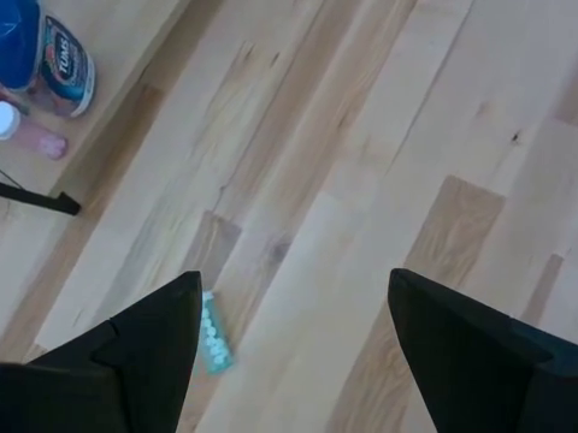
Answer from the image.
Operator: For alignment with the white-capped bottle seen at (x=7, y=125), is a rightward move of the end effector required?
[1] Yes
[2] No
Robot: 2
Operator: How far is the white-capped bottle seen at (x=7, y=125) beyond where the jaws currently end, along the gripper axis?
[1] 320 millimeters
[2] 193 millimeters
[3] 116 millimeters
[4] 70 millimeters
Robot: 2
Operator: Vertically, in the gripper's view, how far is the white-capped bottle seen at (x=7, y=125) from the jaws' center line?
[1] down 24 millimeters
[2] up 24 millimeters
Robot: 2
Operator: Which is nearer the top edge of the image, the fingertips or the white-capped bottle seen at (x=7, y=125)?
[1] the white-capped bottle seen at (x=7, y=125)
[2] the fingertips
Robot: 1
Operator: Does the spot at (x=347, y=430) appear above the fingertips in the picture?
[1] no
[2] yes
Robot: 1
